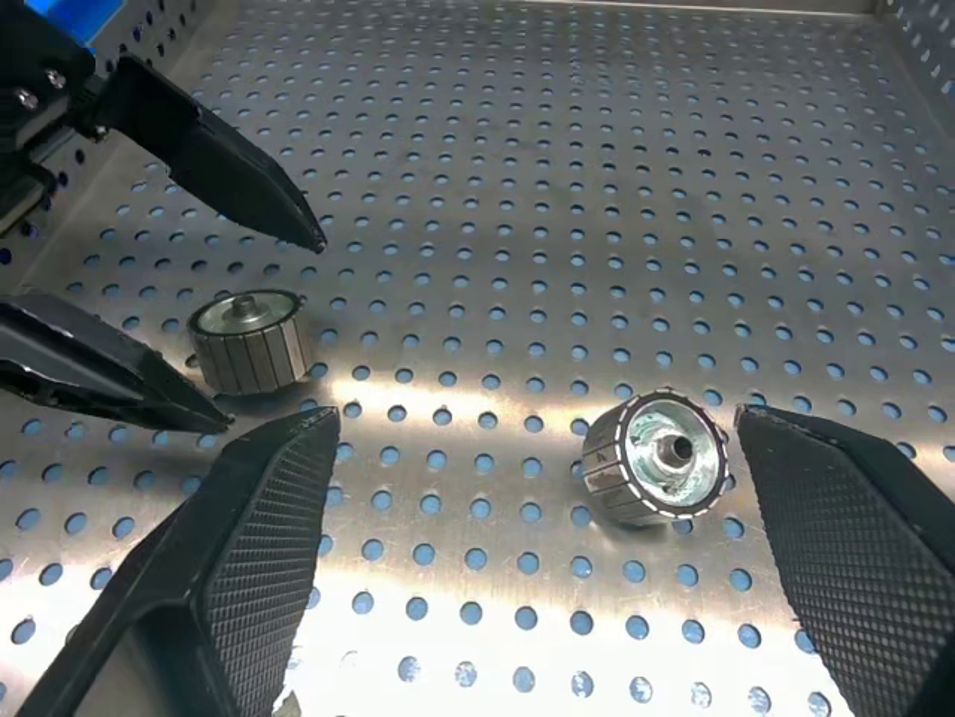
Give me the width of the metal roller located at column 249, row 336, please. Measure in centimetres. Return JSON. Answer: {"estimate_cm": 3.6}
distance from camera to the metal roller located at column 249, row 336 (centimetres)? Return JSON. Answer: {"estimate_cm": 18.9}
